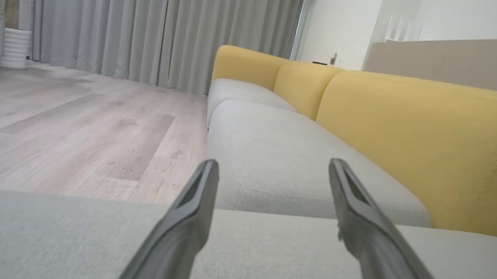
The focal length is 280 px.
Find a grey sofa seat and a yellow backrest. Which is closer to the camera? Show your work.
Grey sofa seat: at (273, 148), depth ~ 80.9 cm
Yellow backrest: at (475, 145), depth ~ 71.0 cm
Comparison: 71.0 < 80.9
Answer: yellow backrest
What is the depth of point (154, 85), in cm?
338.7
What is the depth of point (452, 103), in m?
0.82
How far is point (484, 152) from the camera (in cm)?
68.9
